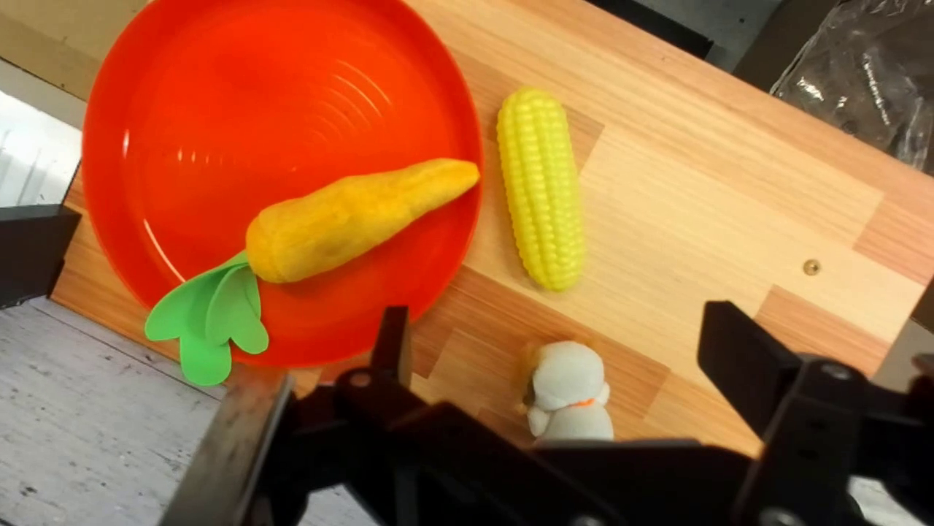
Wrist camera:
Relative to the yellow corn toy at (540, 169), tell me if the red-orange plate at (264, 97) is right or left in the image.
Left.
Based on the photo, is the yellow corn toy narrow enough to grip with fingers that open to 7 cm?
Yep.
